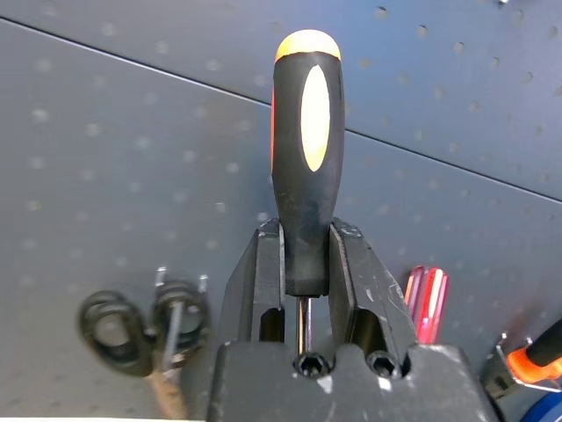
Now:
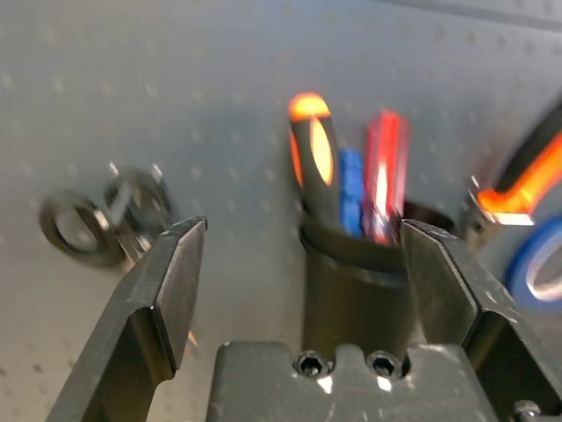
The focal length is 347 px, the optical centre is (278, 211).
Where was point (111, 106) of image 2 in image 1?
[178, 218]
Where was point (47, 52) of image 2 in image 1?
[137, 163]
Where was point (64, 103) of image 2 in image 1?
[136, 207]
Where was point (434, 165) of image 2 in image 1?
[467, 316]
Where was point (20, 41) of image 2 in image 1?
[116, 151]
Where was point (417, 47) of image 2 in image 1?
[474, 212]
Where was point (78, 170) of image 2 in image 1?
[128, 267]
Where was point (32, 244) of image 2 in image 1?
[58, 327]
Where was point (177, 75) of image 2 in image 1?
[249, 201]
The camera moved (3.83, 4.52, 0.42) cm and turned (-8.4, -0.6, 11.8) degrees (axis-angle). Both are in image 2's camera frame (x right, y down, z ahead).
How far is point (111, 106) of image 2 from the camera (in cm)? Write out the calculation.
Match in image 1: (178, 218)
Lens distortion: small
Without the rotation = (178, 218) rotated by (8.4, 0.6, -11.8) degrees = (180, 187)
Parallax in y = 187 - 106 = 81 px
Pixels from centre = 187 - 211 = -24 px
Depth = (focal length × move down - pixels from centre × move ahead) / parallax = (347 × 4.52 - (-24) × 0.42) / 81 = (1568.44 - (-10.08)) / 81 = 1578.52 / 81 = 19.5 cm
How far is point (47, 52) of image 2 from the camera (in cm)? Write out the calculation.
Match in image 1: (137, 163)
Lens distortion: small
Without the rotation = (137, 163) rotated by (8.4, 0.6, -11.8) degrees = (125, 141)
Parallax in y = 141 - 52 = 89 px
Pixels from centre = 141 - 211 = -70 px
Depth = (focal length × move down - pixels from centre × move ahead) / parallax = (347 × 4.52 - (-70) × 0.42) / 89 = (1568.44 - (-29.4)) / 89 = 1597.84 / 89 = 18.0 cm
